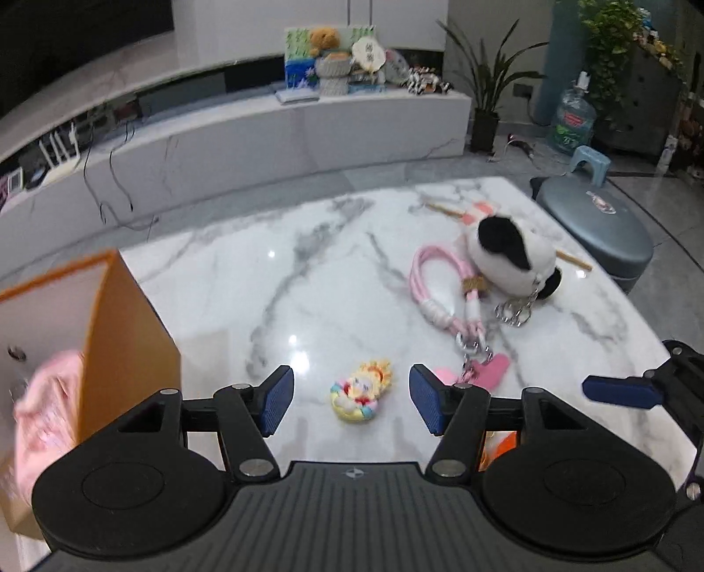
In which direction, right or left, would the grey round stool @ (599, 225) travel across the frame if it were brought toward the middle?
Left
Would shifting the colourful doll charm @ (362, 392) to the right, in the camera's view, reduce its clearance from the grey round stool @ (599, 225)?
Yes
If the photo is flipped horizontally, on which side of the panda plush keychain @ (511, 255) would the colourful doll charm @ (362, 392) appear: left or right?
Right
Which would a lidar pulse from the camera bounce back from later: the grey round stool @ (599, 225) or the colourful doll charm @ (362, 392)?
The grey round stool
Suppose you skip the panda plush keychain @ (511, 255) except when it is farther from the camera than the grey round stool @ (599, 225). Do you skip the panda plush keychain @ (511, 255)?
Yes
